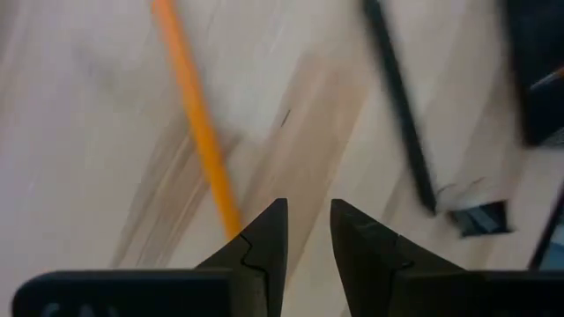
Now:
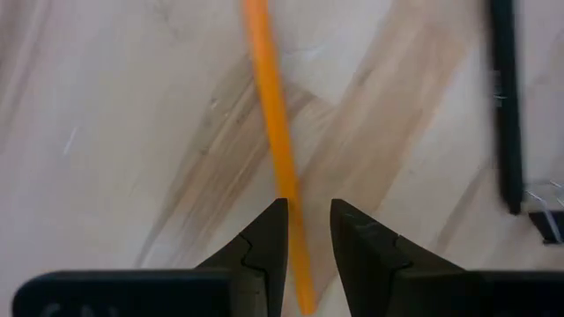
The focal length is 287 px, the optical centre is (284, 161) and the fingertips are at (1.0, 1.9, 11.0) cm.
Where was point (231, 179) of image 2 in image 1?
[176, 217]
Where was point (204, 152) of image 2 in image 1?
[153, 195]
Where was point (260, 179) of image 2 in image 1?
[203, 213]
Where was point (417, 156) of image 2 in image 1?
[341, 175]
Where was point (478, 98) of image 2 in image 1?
[383, 125]
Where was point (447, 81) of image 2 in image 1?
[356, 114]
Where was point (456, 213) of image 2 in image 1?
[383, 219]
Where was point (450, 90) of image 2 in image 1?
[360, 120]
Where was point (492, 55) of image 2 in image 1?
[389, 88]
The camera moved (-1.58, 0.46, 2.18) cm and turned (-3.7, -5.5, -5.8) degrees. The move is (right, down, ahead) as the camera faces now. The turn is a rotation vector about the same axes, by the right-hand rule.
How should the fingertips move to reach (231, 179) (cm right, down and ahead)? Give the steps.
Match in image 1: (176, 217)
Lens distortion: small
With the camera's turn undone = (176, 217) rotated by (3.7, 5.5, 5.8) degrees = (203, 187)
Disparity in x = 203 - 231 = -28 px
Pixels from centre = 203 - 284 = -81 px
Depth = (focal length * move right - pixels from centre * move ahead) / disparity = (287 * (-1.58) - (-81) * 2.18) / (-28) = (-453.46 - (-176.58)) / (-28) = -276.88 / (-28) = 9.9 cm
Right of the camera = (x - centre x) * depth / focal length = (231 - 284) * 9.9 / 287 = -1.8 cm
Down from the camera = (y - centre y) * depth / focal length = (179 - 161) * 9.9 / 287 = 0.6 cm
Offset = (right, down, depth) - fingertips = (-1.8, 0.6, 9.9) - (1.0, 1.9, 11.0) = (-2.8, -1.3, -1.1) cm
Is that point where the fingertips would close? maybe
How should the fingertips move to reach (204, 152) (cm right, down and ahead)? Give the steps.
Match in image 1: (153, 195)
Lens distortion: small, but the shift is too small to rely on once the turn is undone
Estimated depth: about 10.1 cm
Right of the camera = (x - centre x) * depth / focal length = (204 - 284) * 10.1 / 287 = -2.8 cm
Down from the camera = (y - centre y) * depth / focal length = (152 - 161) * 10.1 / 287 = -0.3 cm
Offset = (right, down, depth) - fingertips = (-2.8, -0.3, 10.1) - (1.0, 1.9, 11.0) = (-3.8, -2.2, -0.9) cm
Is that point where the fingertips would close? no
